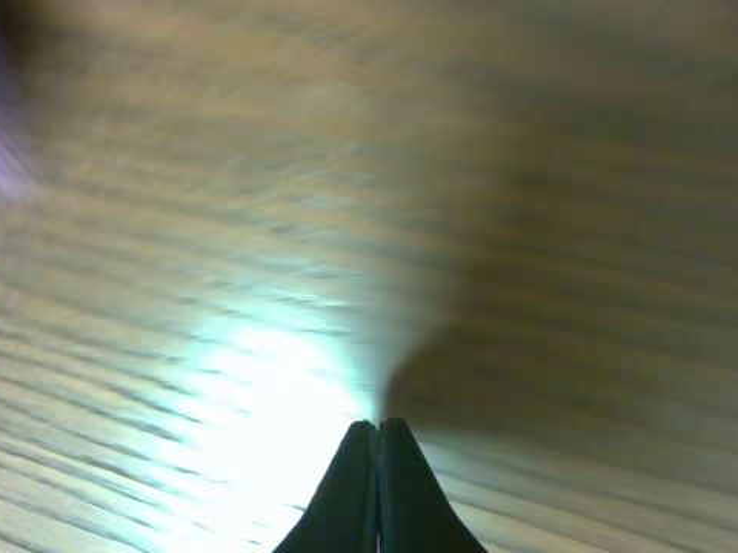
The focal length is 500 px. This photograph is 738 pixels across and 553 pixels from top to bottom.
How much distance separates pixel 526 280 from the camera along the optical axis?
9.3cm

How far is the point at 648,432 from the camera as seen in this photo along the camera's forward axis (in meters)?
0.09

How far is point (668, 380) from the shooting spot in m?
0.09

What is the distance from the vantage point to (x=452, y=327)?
97 millimetres

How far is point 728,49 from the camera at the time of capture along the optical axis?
80 millimetres

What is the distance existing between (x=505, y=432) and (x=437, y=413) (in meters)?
0.01

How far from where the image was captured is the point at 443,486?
0.10 metres

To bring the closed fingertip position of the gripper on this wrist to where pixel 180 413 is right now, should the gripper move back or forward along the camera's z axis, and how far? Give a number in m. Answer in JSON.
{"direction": "forward", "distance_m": 0.018}

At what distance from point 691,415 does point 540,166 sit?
54 mm

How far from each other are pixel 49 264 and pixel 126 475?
0.05m

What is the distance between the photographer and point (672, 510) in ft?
0.31

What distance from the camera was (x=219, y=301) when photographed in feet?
0.35

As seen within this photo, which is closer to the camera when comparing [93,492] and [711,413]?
[711,413]

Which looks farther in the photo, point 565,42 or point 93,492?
point 93,492

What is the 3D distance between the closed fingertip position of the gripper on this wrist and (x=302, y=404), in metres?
0.02

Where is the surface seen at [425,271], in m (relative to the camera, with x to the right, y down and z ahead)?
(0.011, -0.001, 0.096)

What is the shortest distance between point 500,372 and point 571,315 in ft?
0.06

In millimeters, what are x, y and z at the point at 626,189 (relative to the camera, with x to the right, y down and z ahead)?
(45, -15, 86)

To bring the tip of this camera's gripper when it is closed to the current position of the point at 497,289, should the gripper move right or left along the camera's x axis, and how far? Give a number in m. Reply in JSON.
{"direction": "right", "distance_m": 0.024}

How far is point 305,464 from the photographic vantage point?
0.11 m

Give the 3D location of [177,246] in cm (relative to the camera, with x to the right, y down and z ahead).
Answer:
(-4.1, -0.6, 10.6)

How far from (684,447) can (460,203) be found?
0.06 meters

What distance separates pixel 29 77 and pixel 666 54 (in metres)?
0.12

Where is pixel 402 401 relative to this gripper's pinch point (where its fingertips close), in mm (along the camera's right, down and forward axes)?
(7, -9, 7)
